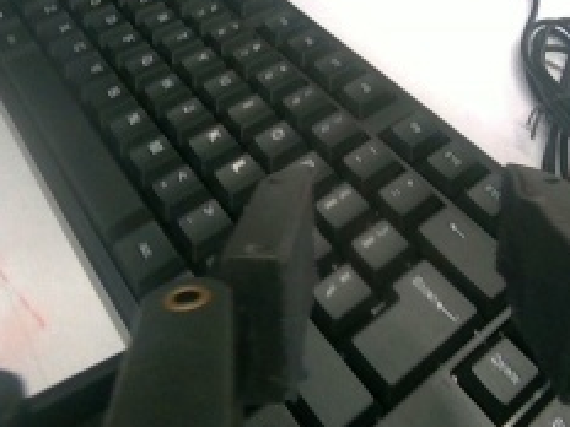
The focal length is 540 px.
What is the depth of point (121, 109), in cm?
20.6
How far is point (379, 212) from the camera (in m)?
0.176
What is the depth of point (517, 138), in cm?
22.4
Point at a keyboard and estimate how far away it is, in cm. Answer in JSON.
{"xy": [178, 87], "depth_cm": 21.2}
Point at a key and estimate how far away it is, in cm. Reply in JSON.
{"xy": [401, 344], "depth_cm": 14.5}
